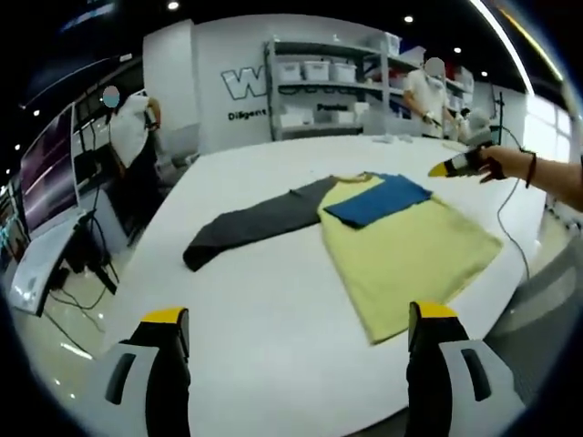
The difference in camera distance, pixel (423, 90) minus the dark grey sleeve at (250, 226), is 31 inches.
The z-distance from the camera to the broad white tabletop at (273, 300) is 9 inches.
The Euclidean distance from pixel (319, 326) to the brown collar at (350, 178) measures 16 inches.
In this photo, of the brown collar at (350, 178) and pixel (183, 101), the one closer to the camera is the brown collar at (350, 178).
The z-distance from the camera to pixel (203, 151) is 93 inches.
